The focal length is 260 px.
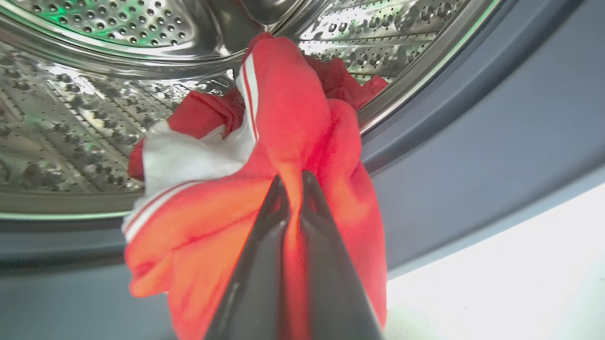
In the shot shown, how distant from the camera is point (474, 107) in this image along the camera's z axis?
5.56 inches

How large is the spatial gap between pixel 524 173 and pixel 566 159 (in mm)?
17

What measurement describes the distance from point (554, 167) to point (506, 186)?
0.02 metres

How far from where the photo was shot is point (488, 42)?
13.9 centimetres

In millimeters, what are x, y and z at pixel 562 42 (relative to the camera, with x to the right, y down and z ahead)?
(113, -55, 106)

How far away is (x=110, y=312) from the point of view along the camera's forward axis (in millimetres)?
123

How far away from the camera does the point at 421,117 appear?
0.538 ft

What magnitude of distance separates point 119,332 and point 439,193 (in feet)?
0.58

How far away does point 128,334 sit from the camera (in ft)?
0.41

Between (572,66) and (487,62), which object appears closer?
(572,66)

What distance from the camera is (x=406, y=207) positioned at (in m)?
0.15

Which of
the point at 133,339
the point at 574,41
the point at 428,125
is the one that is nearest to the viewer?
the point at 574,41

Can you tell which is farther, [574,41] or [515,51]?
[515,51]

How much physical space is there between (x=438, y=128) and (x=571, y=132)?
0.196 feet

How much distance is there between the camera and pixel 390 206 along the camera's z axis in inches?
6.26

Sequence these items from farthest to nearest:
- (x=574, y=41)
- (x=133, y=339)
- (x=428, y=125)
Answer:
(x=428, y=125) → (x=133, y=339) → (x=574, y=41)

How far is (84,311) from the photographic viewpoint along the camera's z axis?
11.6cm

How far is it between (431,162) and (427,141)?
0.044 feet

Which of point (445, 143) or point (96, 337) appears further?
point (445, 143)

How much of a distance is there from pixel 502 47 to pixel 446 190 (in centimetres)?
8.1

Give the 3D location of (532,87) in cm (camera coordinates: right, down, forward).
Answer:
(10.7, -3.9, 11.7)

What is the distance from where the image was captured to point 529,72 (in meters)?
0.12

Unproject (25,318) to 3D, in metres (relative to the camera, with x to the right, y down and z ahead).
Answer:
(-0.117, 0.063, 0.102)
